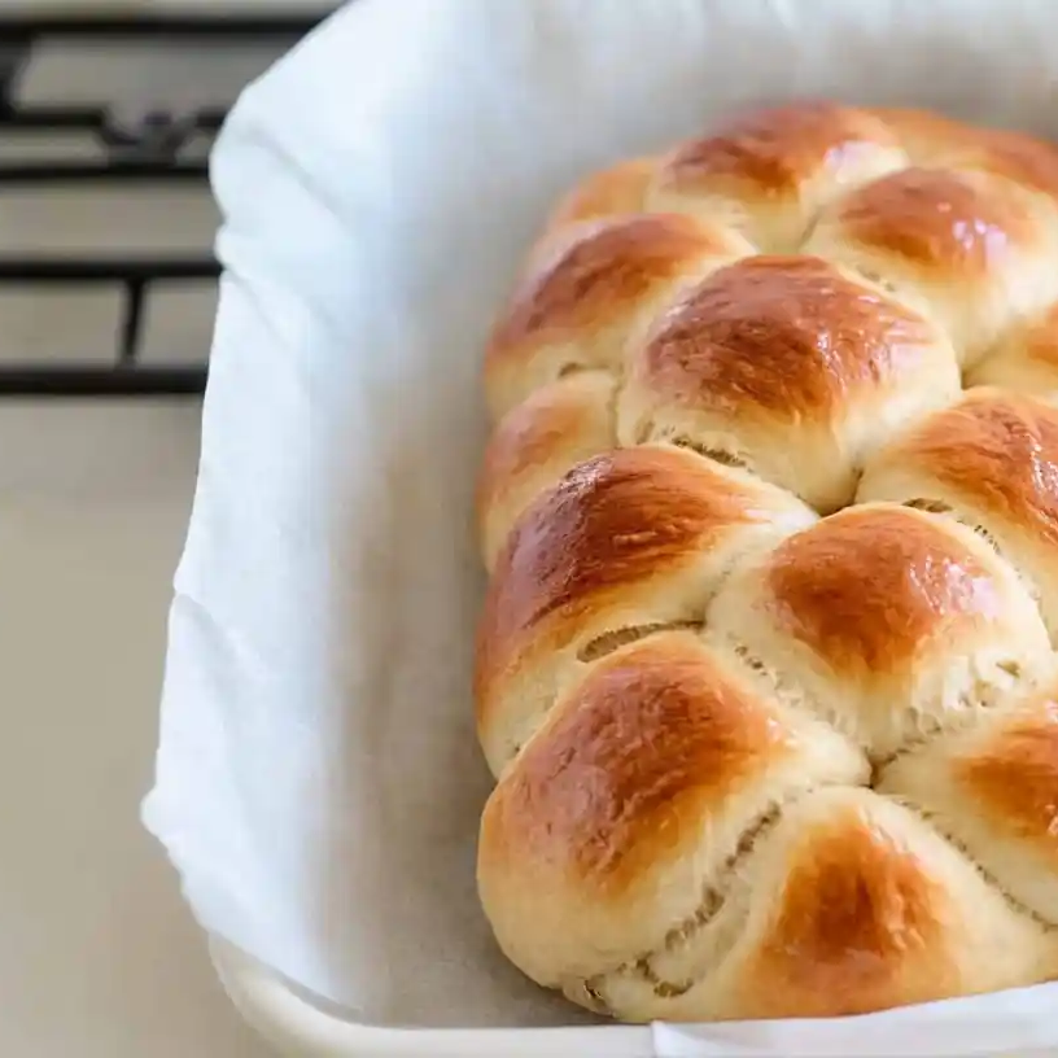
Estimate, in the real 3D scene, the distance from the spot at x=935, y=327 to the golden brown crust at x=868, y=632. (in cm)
9.5
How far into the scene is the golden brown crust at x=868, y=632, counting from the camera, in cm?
51.7
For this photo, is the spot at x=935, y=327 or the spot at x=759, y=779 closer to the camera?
spot at x=759, y=779
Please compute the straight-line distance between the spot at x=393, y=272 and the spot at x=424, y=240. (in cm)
1.5
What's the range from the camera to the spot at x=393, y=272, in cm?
65.9
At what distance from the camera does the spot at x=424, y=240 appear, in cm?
67.0
